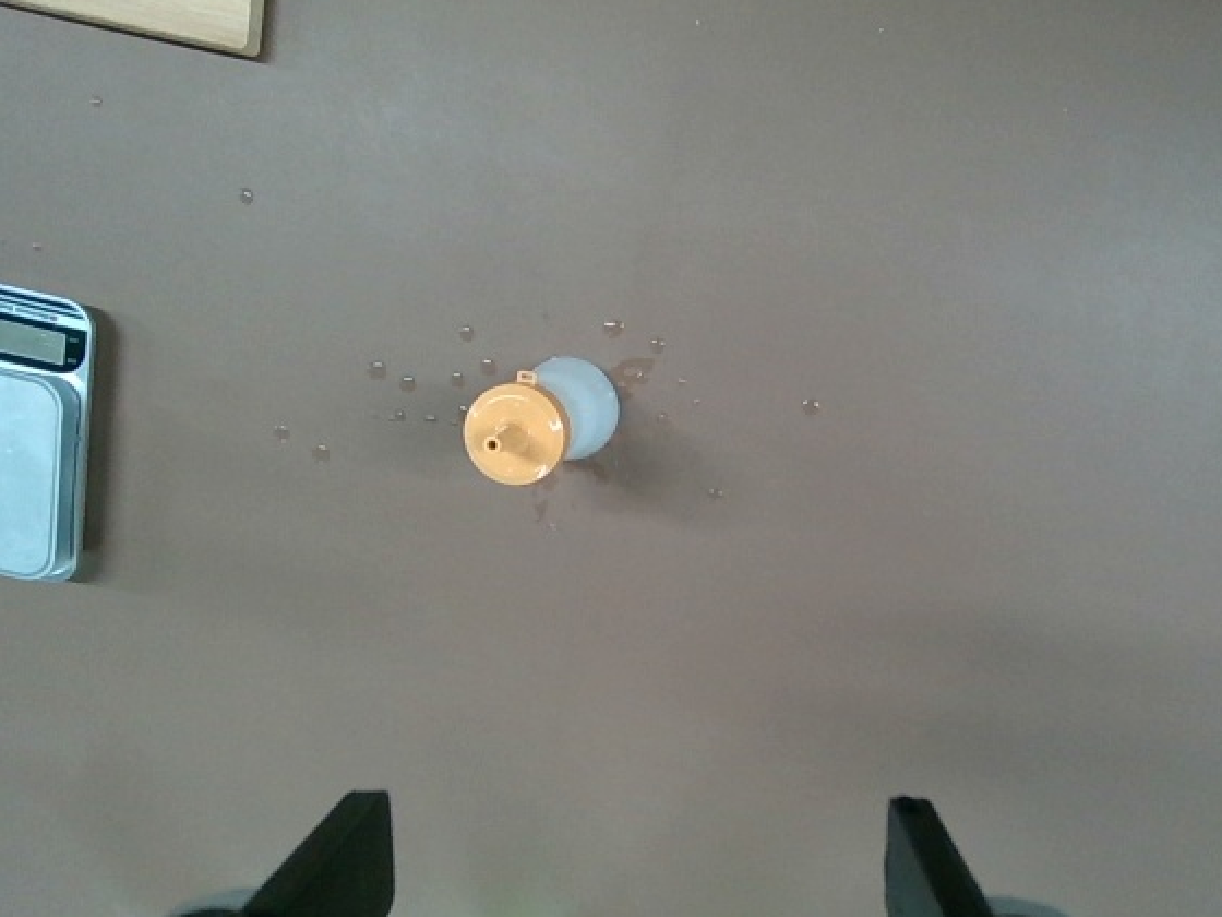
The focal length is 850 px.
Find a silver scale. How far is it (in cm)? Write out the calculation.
Position in the image: (44, 330)
Endpoints: (46, 295), (46, 579)
Size in the image = 579 - 295 = 284 px
Real size ≈ 19.7 cm
Distance = focal length * real size / size in the image = 850 * 19.7 / 284 = 59.0 cm
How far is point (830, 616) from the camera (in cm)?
62.0
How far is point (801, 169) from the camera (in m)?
0.557
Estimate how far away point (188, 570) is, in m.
0.626
